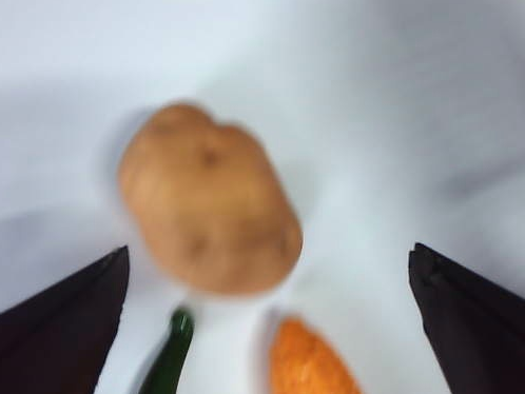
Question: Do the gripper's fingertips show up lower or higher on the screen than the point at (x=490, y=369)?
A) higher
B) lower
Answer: A

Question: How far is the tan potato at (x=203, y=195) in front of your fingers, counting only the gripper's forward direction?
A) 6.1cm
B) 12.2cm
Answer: A

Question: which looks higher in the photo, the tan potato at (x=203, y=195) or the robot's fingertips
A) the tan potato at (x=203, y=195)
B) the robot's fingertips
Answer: A

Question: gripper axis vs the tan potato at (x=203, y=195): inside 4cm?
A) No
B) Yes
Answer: B

